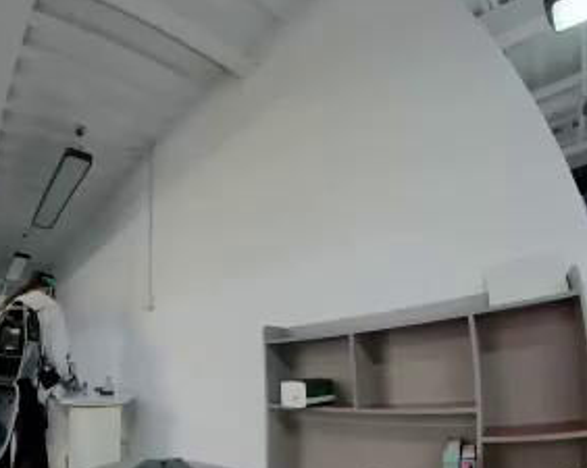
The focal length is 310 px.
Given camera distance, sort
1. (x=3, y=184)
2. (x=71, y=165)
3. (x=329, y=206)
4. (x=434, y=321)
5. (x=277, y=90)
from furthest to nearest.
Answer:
1. (x=3, y=184)
2. (x=71, y=165)
3. (x=277, y=90)
4. (x=329, y=206)
5. (x=434, y=321)

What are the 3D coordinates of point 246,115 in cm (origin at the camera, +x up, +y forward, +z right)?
(63.5, 170.5, -21.9)

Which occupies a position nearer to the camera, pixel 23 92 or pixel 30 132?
pixel 23 92

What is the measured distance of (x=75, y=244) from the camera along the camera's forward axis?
3.31m

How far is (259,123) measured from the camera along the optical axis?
1.62 meters

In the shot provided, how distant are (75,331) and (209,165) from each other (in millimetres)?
2365

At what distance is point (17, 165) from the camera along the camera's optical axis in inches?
81.83

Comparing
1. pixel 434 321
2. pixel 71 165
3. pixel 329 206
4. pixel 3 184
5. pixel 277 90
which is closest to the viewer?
pixel 434 321

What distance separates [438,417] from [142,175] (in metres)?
2.46

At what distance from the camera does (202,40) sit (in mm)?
1509

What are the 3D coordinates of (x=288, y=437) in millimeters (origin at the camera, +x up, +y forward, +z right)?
(-693, 983, 28)

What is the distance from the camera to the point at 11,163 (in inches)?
79.73

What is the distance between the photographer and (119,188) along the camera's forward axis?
2.66m

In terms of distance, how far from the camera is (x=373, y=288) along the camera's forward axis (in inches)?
41.24

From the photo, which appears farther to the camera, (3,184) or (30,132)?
(3,184)

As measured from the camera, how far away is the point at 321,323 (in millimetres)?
1110

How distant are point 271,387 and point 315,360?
0.18 metres

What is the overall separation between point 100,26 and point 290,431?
2218 millimetres

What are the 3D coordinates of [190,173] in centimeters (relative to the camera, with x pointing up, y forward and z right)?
(39.2, 191.3, -61.0)

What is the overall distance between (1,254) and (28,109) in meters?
3.00

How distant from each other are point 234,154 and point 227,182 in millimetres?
152

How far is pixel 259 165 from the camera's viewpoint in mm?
1542
